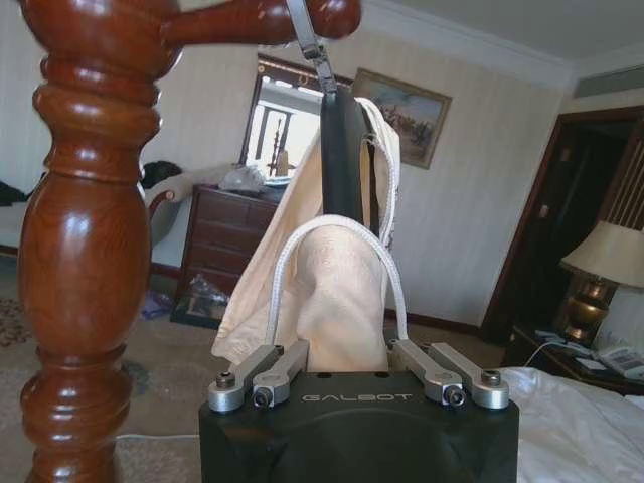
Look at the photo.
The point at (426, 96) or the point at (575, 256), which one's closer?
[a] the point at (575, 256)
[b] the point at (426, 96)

[a]

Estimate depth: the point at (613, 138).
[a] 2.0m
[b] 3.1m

[b]

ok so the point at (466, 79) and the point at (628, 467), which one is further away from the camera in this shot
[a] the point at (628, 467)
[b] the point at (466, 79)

[b]

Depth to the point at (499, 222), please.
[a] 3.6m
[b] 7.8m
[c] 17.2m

[a]

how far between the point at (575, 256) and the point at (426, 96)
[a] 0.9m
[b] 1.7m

[b]

